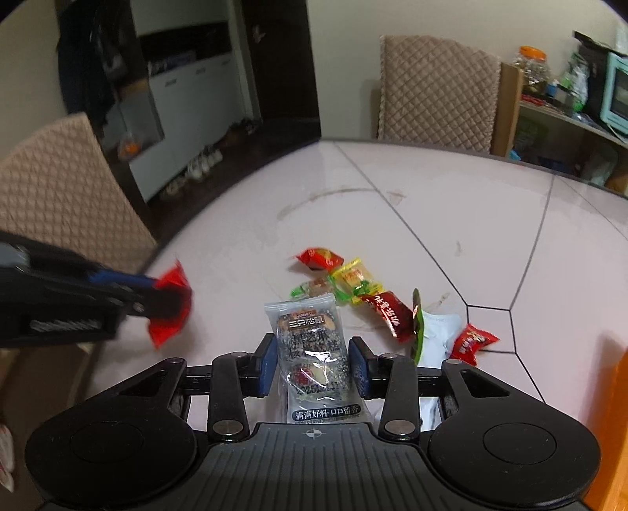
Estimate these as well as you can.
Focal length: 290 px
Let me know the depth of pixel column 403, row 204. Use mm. 331 mm
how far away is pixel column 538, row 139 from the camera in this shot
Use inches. 36.6 in
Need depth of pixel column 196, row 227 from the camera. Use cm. 34.1 cm
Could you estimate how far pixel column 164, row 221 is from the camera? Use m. 1.713 m
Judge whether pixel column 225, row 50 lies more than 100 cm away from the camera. Yes
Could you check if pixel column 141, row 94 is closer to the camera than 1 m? No
